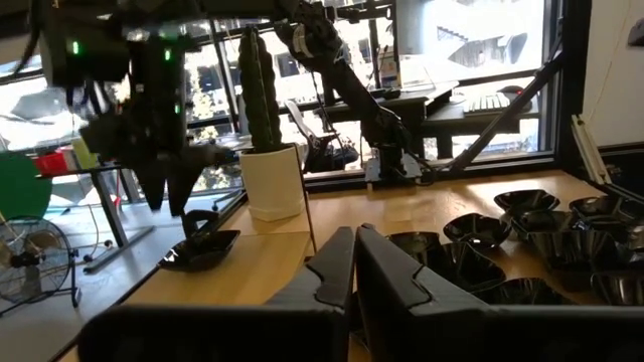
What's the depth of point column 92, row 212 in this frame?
approx. 293.0 centimeters
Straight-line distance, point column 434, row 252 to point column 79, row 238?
approx. 295.6 centimeters
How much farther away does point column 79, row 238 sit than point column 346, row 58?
approx. 189.0 centimeters
